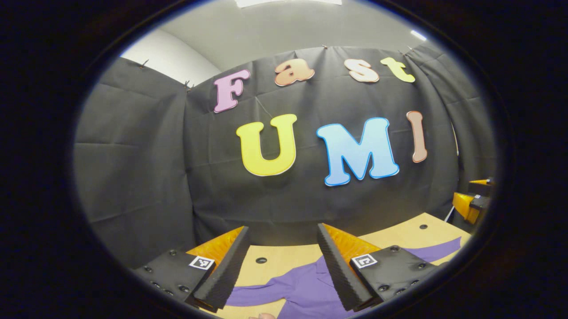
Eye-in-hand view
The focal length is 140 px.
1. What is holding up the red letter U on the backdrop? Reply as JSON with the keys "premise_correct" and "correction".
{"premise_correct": false, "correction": "The letter U is yellow, not red, and what holds it up can't be seen."}
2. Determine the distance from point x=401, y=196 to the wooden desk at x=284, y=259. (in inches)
30in
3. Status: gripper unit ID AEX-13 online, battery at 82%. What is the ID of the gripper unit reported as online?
AEX-13
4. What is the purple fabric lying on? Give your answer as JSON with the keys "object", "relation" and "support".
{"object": "purple fabric", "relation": "on", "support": "light wooden tabletop"}
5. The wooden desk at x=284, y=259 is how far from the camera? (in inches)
23in
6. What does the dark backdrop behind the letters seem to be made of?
Black fabric
